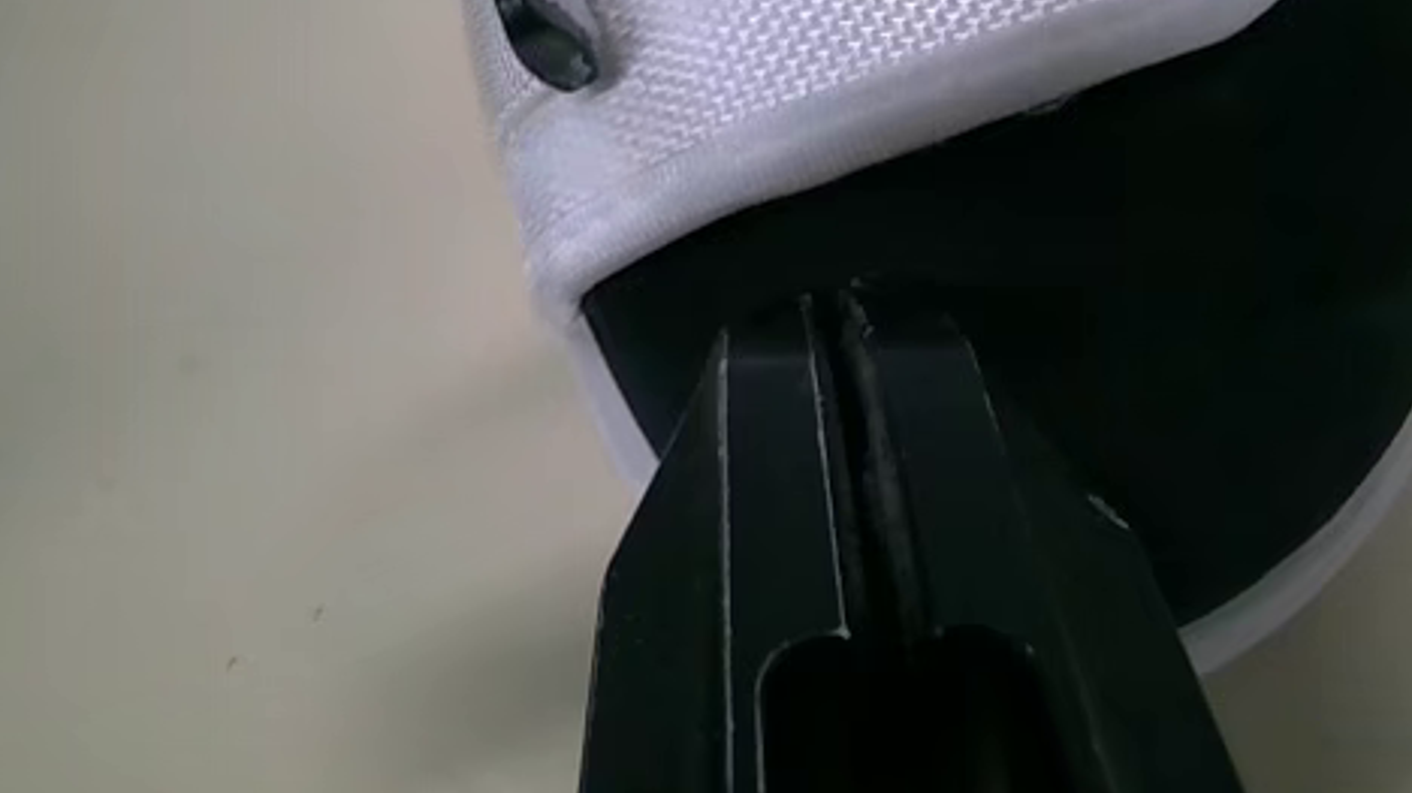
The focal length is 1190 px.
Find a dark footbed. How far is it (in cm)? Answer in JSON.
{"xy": [1202, 260], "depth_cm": 10.1}
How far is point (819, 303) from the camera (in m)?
0.101
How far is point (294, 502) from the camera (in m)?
0.127
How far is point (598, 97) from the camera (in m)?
0.106
